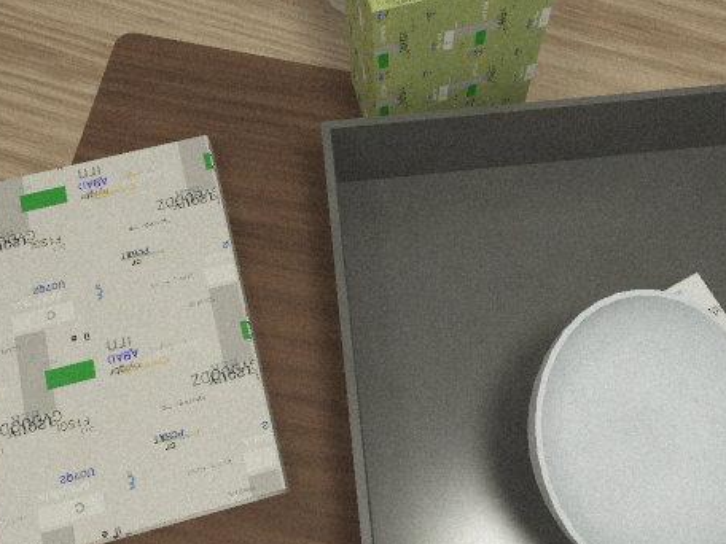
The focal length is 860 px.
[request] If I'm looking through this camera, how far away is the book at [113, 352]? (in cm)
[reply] 50.1 centimetres
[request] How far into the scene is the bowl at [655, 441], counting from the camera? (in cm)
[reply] 44.5 centimetres
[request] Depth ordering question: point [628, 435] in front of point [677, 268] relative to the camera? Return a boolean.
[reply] true
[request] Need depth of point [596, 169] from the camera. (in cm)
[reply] 54.8 centimetres
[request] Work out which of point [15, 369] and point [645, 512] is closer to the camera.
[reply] point [645, 512]
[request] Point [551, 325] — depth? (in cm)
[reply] 51.5 centimetres
